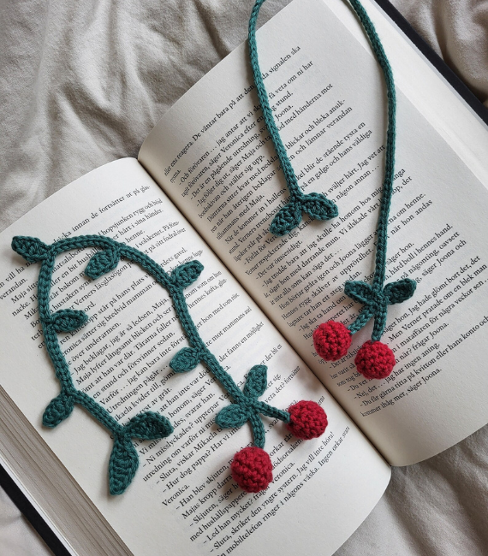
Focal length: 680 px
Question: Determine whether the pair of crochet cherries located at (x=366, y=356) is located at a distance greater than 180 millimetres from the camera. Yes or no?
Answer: Yes.

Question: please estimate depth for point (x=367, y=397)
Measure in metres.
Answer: Approximately 0.381 metres.

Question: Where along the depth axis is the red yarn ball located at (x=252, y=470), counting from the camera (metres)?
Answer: Close to 0.349 metres.

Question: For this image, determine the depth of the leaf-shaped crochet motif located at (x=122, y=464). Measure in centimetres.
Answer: The depth is 35.6 centimetres.

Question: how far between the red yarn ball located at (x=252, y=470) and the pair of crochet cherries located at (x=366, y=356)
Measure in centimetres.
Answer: That's roughly 8.4 centimetres.

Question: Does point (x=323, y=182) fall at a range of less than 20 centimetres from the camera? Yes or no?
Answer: No.

